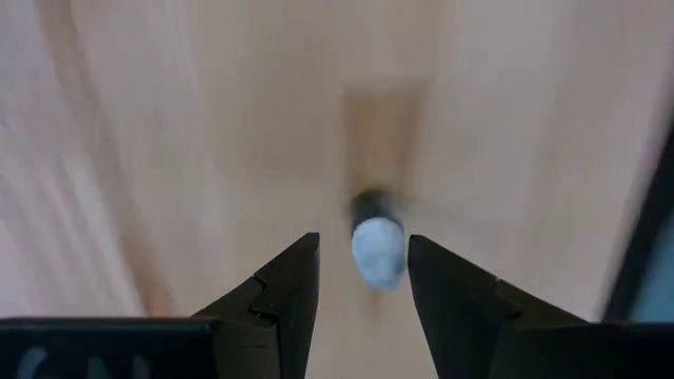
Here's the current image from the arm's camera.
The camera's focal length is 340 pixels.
How far from the camera would you say the spot at pixel (243, 274) is?
[1] 7.1 cm [2] 3.3 cm [3] 15.0 cm [4] 1.6 cm
=> 3
The spot at pixel (352, 151) — depth?
[1] 13.5 cm [2] 6.2 cm
=> 1
Which one is closer up, the spot at pixel (440, 131) or the spot at pixel (599, 224)?
[1] the spot at pixel (599, 224) [2] the spot at pixel (440, 131)
=> 2
Work out how far the spot at pixel (284, 163) is from the camera's viewpoint.
[1] 13.4 cm [2] 9.5 cm
=> 1
Which object, the spot at pixel (523, 258) or the spot at pixel (68, 226), has more distance to the camera?
[1] the spot at pixel (68, 226) [2] the spot at pixel (523, 258)
=> 2
How far is the spot at pixel (440, 131) away from the spot at pixel (243, 274)?
[1] 19.2 cm [2] 3.0 cm [3] 5.5 cm [4] 10.3 cm
=> 4
What is the true 3D distance from the spot at pixel (352, 151) to the spot at pixel (284, 163)?
=> 2.7 cm.
